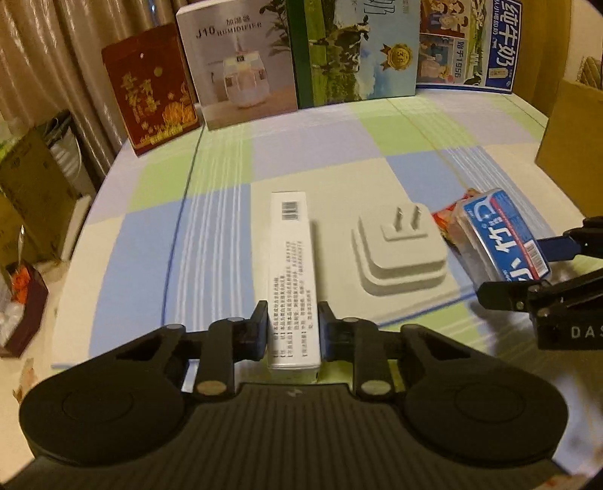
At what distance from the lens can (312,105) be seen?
1.220 ft

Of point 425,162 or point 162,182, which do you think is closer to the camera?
point 425,162

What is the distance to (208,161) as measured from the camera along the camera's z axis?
31.2 cm

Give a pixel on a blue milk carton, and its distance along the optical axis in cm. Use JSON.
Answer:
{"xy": [471, 42], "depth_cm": 33.5}

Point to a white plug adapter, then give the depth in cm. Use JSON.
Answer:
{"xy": [400, 249], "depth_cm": 17.1}

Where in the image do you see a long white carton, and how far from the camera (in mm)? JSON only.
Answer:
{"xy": [292, 264], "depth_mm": 147}

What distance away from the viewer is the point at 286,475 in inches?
1.41

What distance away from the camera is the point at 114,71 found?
0.835ft

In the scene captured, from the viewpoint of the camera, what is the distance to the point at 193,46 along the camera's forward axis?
0.268 meters

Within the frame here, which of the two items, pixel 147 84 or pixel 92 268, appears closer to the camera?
pixel 92 268

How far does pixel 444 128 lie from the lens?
315mm

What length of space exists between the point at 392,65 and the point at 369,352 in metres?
0.412

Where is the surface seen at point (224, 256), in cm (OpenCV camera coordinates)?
(-5.6, 1.4, 21.9)

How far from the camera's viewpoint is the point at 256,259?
0.214m

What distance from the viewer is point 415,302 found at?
0.574 feet

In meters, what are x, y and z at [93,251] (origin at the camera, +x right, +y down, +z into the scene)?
(-0.208, 0.013, 0.238)

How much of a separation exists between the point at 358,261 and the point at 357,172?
0.114 metres

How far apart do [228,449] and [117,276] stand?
22.8 cm

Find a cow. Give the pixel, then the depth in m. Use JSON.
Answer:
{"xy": [354, 49], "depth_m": 0.316}

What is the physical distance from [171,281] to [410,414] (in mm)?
201

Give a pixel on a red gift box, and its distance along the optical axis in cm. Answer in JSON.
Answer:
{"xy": [151, 91], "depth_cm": 30.0}

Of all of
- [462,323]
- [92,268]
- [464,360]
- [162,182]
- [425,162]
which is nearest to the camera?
[464,360]

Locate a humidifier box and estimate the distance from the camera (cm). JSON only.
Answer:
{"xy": [241, 60], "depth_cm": 30.0}
